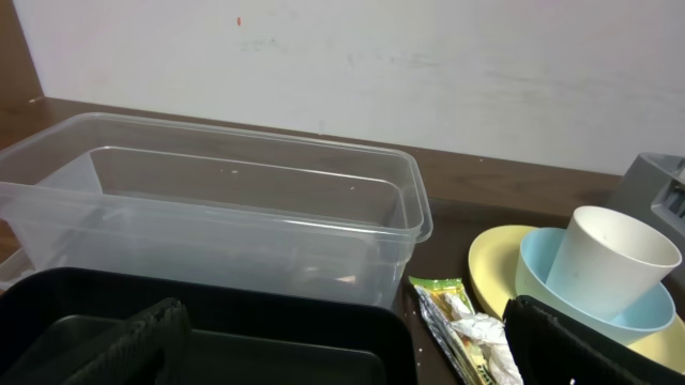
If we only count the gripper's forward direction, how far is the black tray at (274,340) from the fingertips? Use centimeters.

11.5

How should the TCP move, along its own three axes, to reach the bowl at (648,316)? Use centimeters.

right by 24.4, down by 13.9 and forward by 13.5

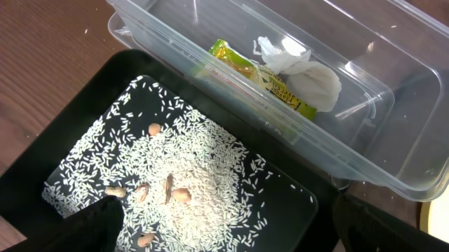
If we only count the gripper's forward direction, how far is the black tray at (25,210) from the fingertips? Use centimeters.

8.7

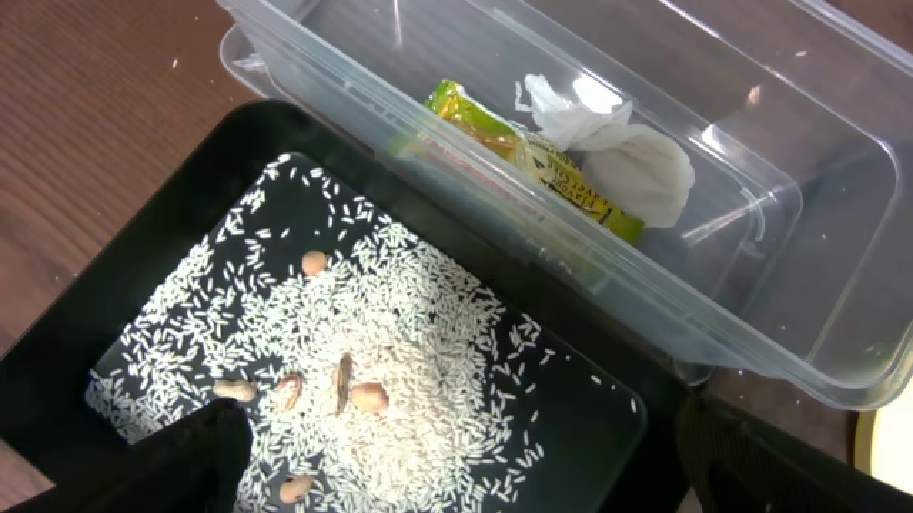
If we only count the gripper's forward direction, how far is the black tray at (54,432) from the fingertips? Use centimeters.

8.6

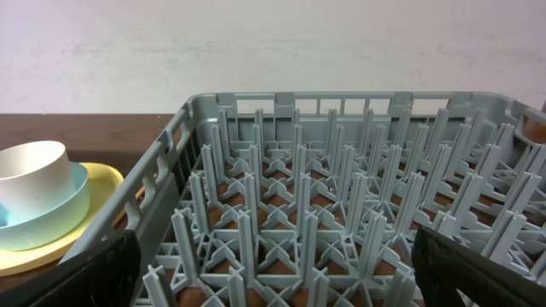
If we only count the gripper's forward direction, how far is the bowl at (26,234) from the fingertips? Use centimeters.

14.5

